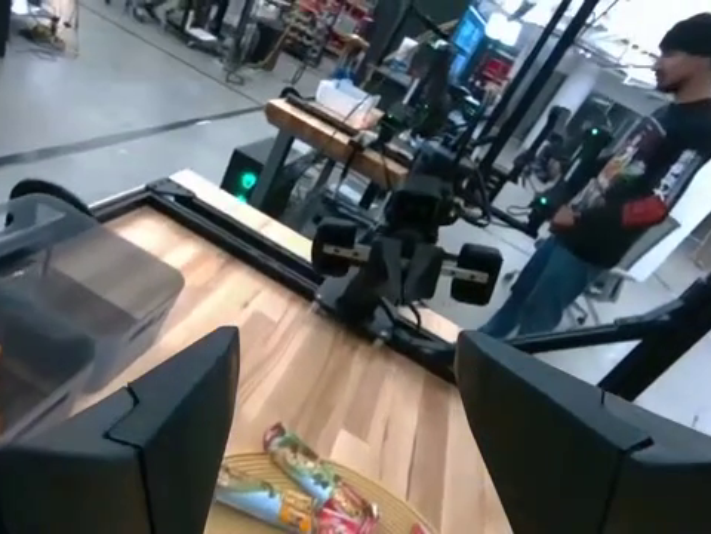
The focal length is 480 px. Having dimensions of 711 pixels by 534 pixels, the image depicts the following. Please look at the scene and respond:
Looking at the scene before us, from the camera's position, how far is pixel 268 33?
4.678 meters

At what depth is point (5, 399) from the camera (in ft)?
1.232

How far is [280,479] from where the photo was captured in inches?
17.86

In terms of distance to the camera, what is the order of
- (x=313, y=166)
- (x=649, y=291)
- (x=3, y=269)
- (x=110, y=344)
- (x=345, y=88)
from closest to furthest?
(x=110, y=344) < (x=3, y=269) < (x=345, y=88) < (x=313, y=166) < (x=649, y=291)

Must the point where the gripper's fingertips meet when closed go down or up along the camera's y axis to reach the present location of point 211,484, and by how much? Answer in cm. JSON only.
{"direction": "down", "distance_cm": 2.0}

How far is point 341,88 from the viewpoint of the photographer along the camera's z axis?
2.183 m

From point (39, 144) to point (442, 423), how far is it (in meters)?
2.612

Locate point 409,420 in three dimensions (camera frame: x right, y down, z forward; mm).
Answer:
(68, 198, 624)

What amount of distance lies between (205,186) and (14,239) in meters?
0.408

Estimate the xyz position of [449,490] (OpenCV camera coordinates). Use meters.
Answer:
(0.106, 0.255, 0.555)

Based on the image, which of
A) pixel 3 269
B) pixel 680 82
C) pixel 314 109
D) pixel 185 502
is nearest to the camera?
pixel 185 502

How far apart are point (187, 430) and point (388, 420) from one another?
56.4 centimetres

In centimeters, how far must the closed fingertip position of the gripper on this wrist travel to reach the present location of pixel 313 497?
39.0

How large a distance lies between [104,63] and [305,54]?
5.958ft

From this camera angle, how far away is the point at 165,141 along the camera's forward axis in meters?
3.085

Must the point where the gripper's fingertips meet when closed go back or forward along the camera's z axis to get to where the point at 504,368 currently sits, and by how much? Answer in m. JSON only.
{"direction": "back", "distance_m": 0.022}

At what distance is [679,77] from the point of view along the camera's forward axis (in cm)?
161.8

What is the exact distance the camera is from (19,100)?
2652 mm

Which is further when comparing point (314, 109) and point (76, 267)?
point (314, 109)

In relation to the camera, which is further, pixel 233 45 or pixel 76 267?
pixel 233 45

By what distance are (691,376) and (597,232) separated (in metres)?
2.108

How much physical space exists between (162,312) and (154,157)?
2.682 m

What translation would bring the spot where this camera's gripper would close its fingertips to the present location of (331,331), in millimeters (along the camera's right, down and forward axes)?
(-38, 75, 594)

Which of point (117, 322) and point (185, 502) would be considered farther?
point (117, 322)

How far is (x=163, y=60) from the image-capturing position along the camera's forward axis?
454.8 centimetres

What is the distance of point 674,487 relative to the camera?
5.4cm

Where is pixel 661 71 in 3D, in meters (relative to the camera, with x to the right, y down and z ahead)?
(0.994, -0.636, 1.648)
